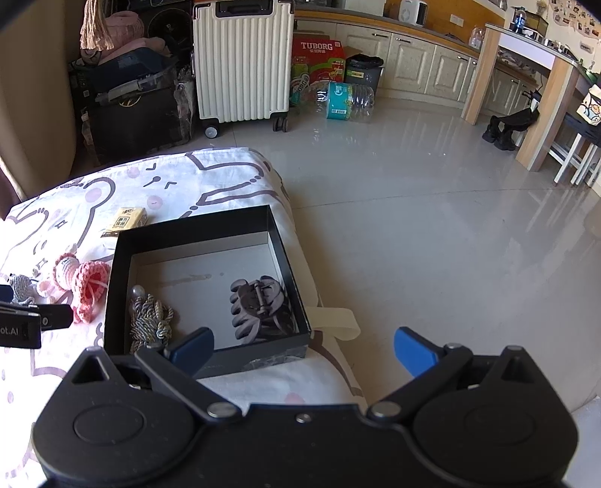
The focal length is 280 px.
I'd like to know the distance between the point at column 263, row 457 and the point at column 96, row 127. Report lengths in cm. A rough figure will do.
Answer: around 111 cm
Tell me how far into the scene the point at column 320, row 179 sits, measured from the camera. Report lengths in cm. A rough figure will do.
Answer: around 80 cm
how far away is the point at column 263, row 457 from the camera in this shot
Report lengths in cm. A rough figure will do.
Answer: around 4 cm
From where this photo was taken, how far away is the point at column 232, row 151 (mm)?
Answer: around 543 mm
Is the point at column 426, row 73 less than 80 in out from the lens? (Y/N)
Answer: Y
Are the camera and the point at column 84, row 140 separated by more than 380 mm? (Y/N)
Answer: Y
